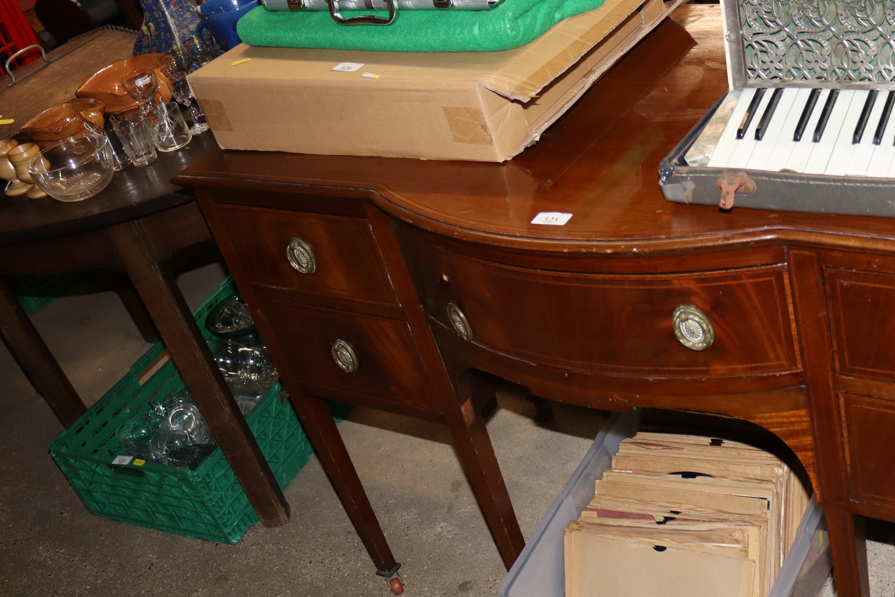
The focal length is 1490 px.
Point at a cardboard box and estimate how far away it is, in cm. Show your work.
Position in the image: (431, 82)
Edges: (212, 128), (675, 4)
Size in the image = √((675 - 212)² + (128 - 4)²) = 479 px
Real size ≈ 57.0 cm
Depth = focal length × real size / size in the image = 1490 × 57.0 / 479 = 177.3 cm
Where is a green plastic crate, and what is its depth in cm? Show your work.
Position in the image: (161, 483)
Edges: (53, 458), (310, 452)
Size in the image = √((310 - 53)² + (458 - 452)²) = 257 px
Real size ≈ 43.4 cm
Depth = focal length × real size / size in the image = 1490 × 43.4 / 257 = 251.6 cm
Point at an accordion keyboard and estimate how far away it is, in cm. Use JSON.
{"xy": [875, 132], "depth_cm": 150.4}
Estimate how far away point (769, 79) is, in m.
1.595
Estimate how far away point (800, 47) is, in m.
1.563
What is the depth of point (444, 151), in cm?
174.8
